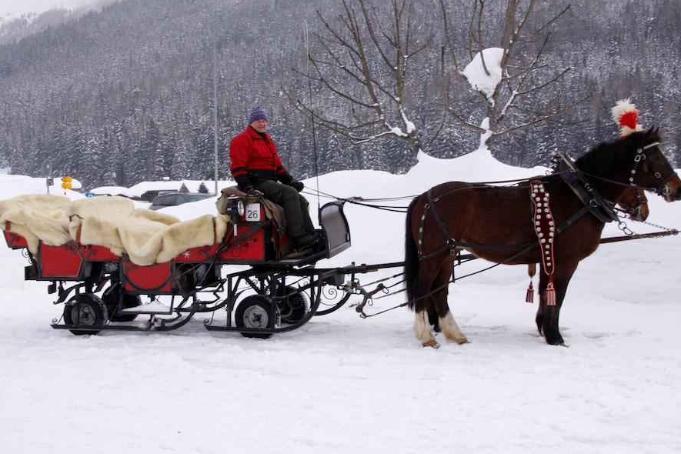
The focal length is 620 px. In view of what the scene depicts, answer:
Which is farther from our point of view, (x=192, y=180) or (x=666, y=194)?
(x=192, y=180)

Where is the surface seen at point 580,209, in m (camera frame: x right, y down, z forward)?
(2.28, -0.16, 5.92)

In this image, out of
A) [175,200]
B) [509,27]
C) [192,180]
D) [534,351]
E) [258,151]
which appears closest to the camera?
[534,351]

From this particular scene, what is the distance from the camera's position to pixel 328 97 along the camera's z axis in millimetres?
77512

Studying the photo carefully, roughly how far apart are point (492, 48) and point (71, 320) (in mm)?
10807

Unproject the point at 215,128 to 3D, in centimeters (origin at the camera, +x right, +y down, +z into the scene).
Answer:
(-451, -355, 2233)

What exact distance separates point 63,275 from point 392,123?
2260 inches

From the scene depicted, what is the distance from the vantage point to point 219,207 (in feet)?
21.5

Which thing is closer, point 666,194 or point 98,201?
point 666,194

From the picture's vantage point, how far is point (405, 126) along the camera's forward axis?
1348cm

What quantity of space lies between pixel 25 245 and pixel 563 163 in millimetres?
5901

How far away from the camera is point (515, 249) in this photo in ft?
19.8

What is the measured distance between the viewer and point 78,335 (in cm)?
694

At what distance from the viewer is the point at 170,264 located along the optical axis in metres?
6.70

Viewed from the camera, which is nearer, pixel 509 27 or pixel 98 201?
pixel 98 201

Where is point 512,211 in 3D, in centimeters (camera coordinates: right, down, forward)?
(167, -15, 605)

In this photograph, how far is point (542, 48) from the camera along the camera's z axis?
12416 millimetres

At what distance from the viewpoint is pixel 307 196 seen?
14201mm

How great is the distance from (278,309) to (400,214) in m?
4.90

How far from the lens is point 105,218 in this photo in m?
6.88

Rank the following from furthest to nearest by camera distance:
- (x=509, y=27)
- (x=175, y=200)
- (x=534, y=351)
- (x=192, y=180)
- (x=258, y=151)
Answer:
(x=192, y=180), (x=175, y=200), (x=509, y=27), (x=258, y=151), (x=534, y=351)

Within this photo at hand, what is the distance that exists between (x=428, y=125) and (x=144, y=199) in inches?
1134

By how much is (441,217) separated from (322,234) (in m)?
1.33
